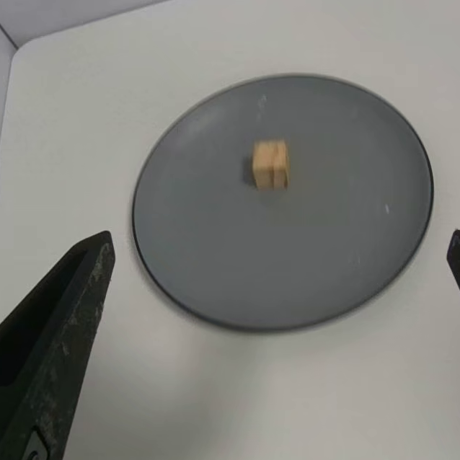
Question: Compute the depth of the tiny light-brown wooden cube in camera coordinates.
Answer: About 351 mm.

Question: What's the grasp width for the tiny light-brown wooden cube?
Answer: About 27 mm.

